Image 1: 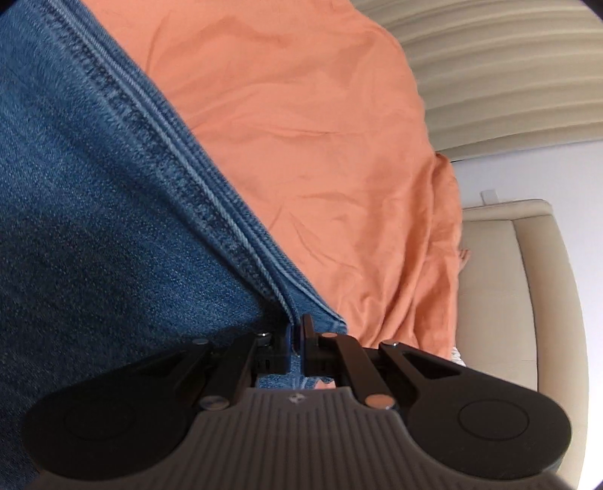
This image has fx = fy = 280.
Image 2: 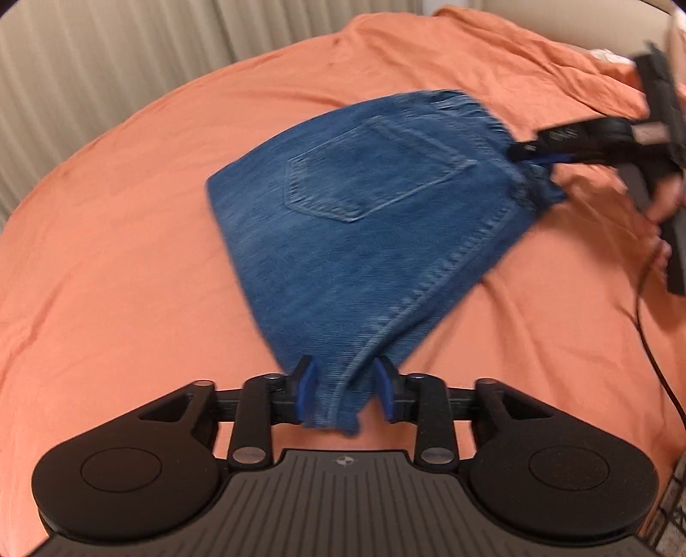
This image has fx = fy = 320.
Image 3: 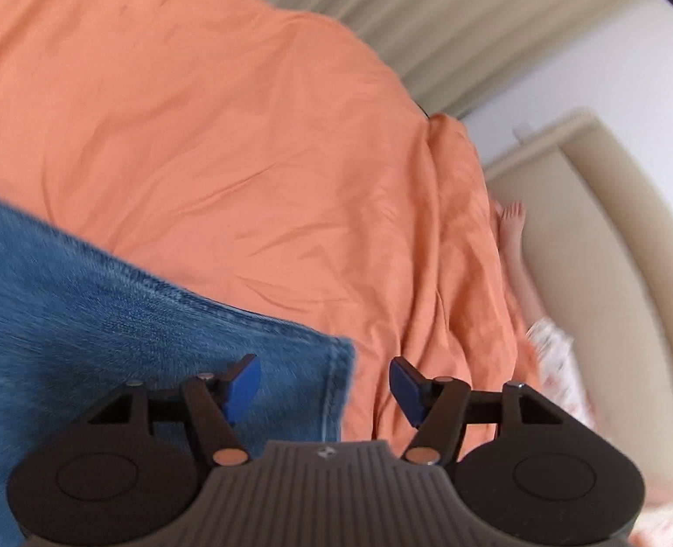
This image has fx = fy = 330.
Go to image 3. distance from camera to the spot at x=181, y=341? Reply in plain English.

Roughly 150 mm from the viewpoint.

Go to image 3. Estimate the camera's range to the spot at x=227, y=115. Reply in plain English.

Close to 216 mm.

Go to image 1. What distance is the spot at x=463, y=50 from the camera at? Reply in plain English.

It's roughly 747 mm from the lens.

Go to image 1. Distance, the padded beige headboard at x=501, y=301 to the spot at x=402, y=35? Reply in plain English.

That's roughly 1055 mm.

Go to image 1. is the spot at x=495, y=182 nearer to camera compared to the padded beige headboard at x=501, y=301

No

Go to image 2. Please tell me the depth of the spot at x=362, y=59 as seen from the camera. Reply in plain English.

Around 580 mm.

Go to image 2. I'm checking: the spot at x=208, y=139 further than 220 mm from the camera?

Yes

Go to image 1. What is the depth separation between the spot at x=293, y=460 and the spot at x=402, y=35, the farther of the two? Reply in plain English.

The gap is 747 mm.

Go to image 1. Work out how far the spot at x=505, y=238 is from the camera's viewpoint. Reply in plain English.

862 mm.

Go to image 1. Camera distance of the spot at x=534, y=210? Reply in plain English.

It's 837 mm away.

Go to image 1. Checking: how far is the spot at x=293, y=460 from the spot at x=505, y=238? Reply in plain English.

Somewhere around 1115 mm.

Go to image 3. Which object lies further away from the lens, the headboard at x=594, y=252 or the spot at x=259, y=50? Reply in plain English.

The headboard at x=594, y=252 is the more distant one.

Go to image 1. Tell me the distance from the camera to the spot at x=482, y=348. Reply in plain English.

Looks like 772 mm.

